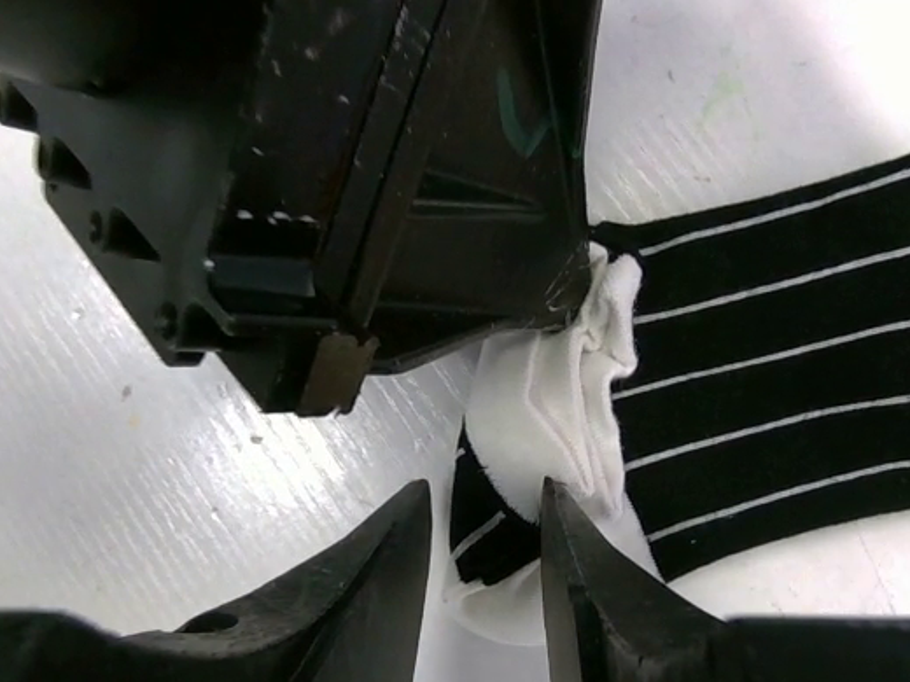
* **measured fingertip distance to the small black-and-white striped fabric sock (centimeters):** 9.4
